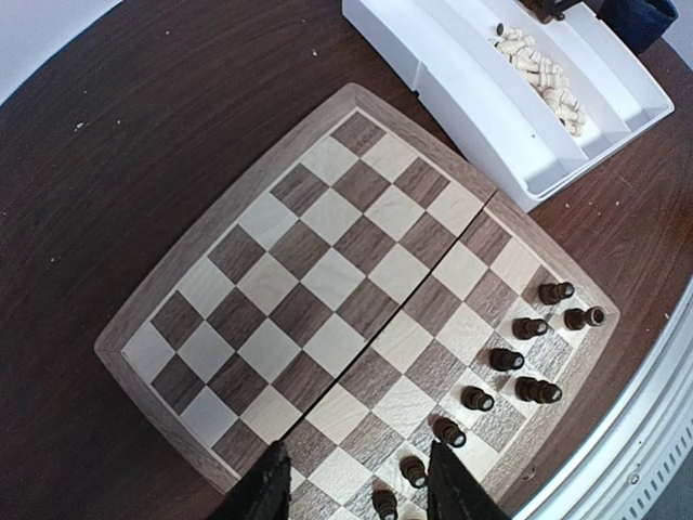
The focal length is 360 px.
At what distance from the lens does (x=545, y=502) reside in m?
0.224

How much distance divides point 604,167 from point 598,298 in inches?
5.68

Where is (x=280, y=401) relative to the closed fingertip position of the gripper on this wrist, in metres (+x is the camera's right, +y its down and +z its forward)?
(-0.048, 0.029, 0.121)

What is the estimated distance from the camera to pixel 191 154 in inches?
10.81

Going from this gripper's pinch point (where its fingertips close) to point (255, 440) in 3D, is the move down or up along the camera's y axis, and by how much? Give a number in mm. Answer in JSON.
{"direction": "down", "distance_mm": 55}

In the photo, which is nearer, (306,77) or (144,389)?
(144,389)

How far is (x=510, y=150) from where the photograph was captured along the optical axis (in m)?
0.281

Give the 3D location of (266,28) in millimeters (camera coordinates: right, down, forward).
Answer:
(-91, -245, 308)

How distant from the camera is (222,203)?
9.47 inches

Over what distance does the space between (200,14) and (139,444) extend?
0.429 m

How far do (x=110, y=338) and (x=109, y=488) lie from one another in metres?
0.132

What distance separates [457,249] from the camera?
0.238 meters

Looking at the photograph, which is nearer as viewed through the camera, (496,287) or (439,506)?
(439,506)

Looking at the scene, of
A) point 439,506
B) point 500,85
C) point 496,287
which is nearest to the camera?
point 439,506

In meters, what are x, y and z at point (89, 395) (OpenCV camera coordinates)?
(-0.217, 0.102, 0.230)

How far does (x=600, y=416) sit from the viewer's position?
24.0cm

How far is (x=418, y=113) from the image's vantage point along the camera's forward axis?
0.289m

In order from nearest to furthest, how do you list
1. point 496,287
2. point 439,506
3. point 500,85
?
point 439,506, point 496,287, point 500,85

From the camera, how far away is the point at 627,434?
0.235 metres

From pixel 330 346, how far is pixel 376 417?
0.176 feet

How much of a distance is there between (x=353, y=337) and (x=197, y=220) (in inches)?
5.92

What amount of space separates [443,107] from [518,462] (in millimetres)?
270

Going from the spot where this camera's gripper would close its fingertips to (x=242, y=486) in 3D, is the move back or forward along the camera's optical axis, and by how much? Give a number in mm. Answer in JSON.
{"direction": "back", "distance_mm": 26}

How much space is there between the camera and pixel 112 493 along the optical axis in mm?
213

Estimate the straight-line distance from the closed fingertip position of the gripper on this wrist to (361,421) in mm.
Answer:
127

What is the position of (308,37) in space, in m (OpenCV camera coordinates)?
(-0.047, -0.228, 0.305)

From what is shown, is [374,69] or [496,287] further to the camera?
[374,69]
